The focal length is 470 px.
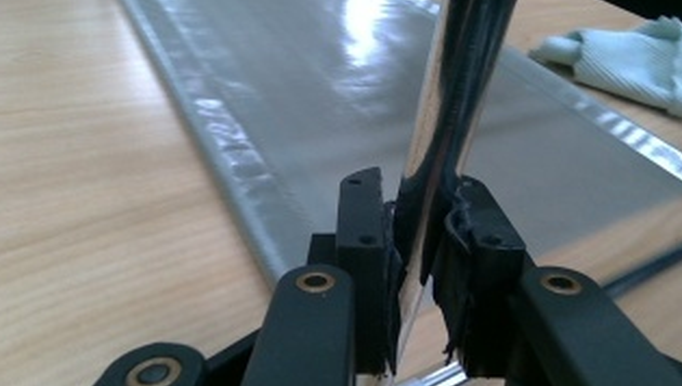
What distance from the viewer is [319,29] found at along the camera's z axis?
1.249 ft

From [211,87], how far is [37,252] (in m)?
0.142

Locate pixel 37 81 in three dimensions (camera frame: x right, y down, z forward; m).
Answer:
(-0.168, -0.062, 0.269)

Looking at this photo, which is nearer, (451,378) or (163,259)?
(451,378)

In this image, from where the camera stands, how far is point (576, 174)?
26.5 cm

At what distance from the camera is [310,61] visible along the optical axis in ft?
1.099

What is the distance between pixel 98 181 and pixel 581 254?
0.222 meters

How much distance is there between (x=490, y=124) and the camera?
0.969ft

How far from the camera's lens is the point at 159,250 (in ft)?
0.613

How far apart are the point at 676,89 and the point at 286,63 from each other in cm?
28.2

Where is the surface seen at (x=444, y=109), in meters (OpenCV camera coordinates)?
(0.017, -0.014, 0.078)

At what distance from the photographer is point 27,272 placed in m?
0.172

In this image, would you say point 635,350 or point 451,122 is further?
point 451,122

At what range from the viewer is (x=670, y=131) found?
32.1 centimetres

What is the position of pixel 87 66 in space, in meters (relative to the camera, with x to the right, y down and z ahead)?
(-0.151, -0.076, 0.288)

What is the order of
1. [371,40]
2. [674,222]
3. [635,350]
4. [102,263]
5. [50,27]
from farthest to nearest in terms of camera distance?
[371,40], [50,27], [674,222], [102,263], [635,350]

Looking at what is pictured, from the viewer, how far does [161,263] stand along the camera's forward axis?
18.2 centimetres

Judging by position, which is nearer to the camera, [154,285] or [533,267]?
[533,267]

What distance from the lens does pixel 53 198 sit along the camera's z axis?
20.2 cm

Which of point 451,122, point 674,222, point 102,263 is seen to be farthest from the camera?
point 674,222

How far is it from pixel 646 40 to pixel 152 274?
0.389 metres

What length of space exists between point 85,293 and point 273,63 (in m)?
0.204

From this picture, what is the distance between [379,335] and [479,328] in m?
0.017
